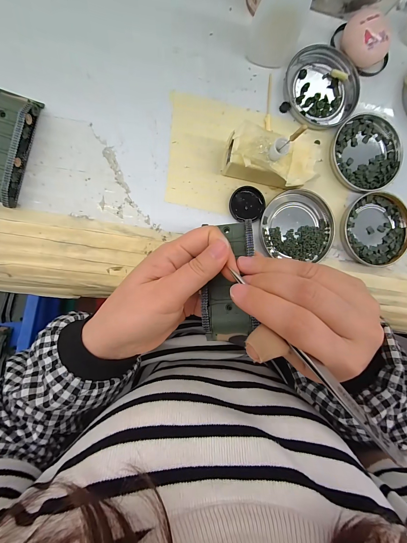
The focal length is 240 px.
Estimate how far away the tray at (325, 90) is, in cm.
24.5
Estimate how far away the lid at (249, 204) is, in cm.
24.0
